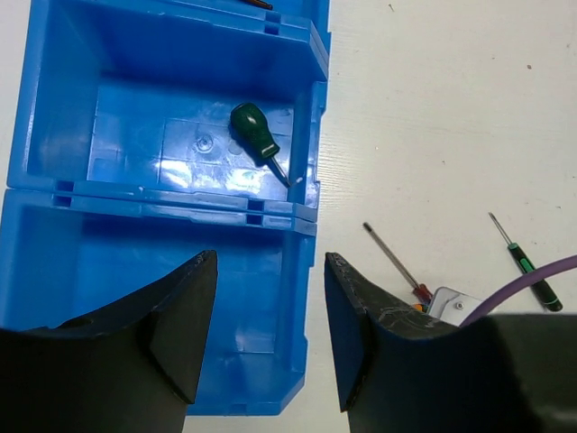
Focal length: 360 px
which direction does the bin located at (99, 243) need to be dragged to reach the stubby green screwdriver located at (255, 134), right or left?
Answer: Right.
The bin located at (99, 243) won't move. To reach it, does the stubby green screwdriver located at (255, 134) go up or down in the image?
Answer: Down.
